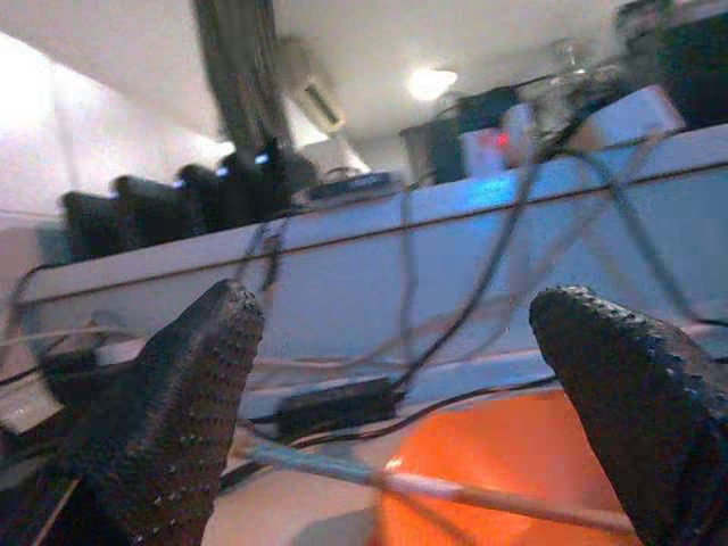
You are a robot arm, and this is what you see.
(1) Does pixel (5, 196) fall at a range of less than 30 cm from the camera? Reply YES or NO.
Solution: NO
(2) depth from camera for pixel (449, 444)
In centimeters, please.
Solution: 26.9 cm
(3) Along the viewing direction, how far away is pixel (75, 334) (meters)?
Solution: 0.577 m
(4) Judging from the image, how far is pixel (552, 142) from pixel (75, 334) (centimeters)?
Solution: 61.1 cm
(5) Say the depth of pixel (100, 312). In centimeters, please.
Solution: 60.1 cm
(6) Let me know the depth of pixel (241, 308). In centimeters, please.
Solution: 9.3 cm
